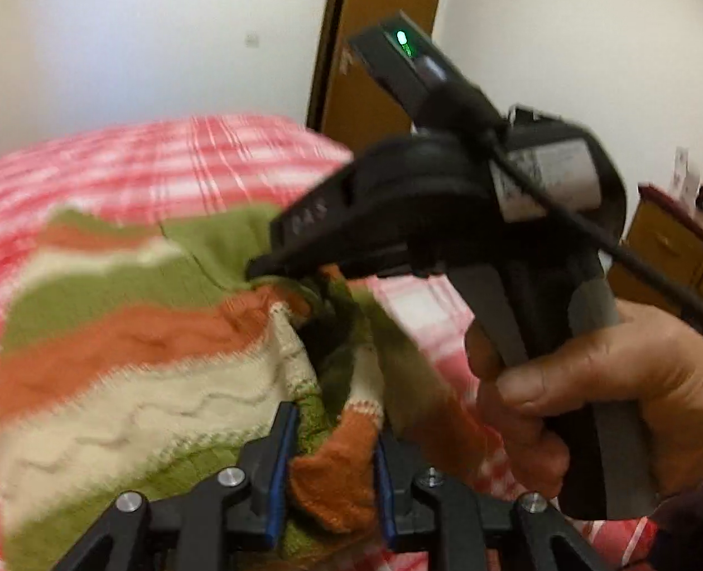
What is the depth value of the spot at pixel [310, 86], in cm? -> 210.5
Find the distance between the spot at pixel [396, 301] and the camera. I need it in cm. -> 28.6
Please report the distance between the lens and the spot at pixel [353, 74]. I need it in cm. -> 205.5
